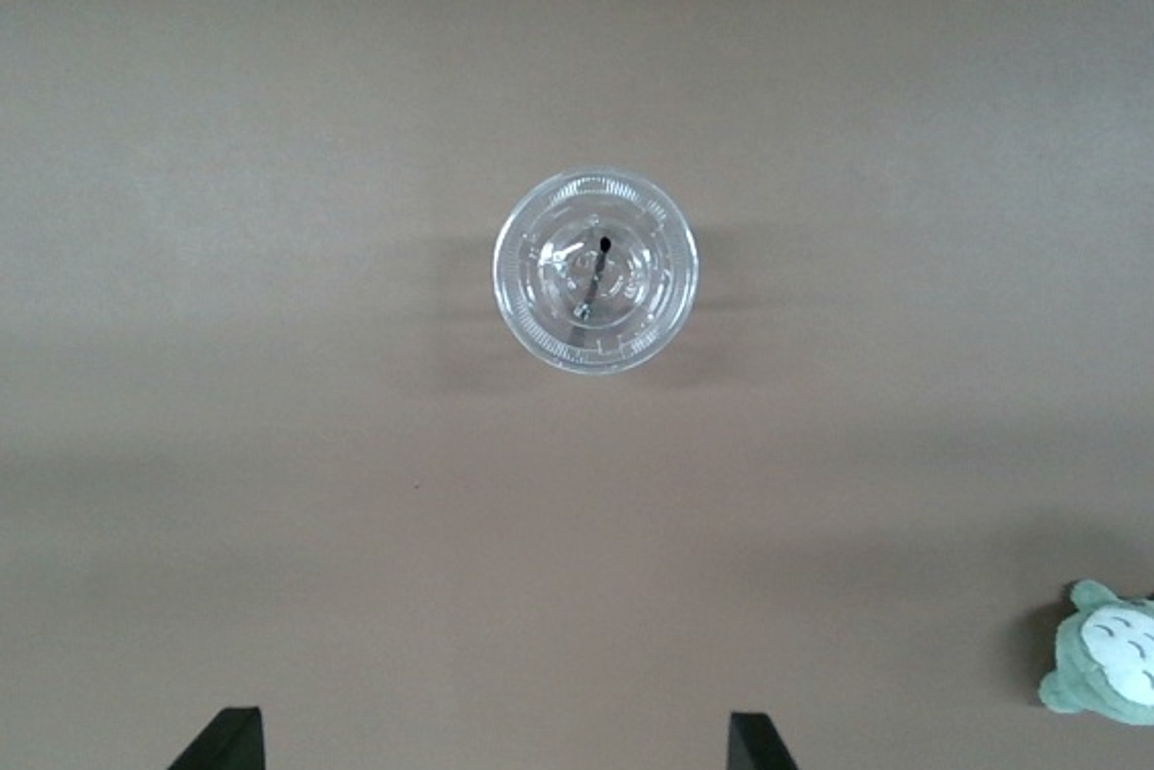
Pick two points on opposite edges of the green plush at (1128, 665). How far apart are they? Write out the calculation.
True size ≈ 8.0 cm
Edge pixels: (1120, 722), (1139, 599)
Apparent size = √((1139 - 1120)² + (722 - 599)²) = 124 px
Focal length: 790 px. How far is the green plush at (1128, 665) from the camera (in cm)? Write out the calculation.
Distance from the camera = focal length · true size / apparent size = 790 · 8.0 / 124 = 51.0 cm
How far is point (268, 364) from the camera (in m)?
0.547
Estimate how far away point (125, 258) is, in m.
0.539
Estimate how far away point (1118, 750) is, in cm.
56.2
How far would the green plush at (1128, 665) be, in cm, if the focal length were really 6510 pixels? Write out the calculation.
Distance from the camera = focal length · true size / apparent size = 6510 · 8.0 / 124 = 420.0 cm
